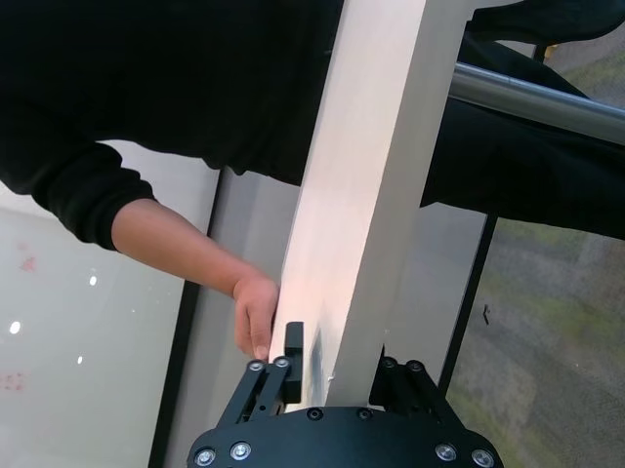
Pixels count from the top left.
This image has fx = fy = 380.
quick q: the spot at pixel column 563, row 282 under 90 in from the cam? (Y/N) Y
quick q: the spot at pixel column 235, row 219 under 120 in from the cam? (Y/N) Y
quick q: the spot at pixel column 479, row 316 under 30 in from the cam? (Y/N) N
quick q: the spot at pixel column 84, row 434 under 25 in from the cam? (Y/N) N
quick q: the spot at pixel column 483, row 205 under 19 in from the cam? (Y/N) N
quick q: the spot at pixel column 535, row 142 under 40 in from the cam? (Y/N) Y
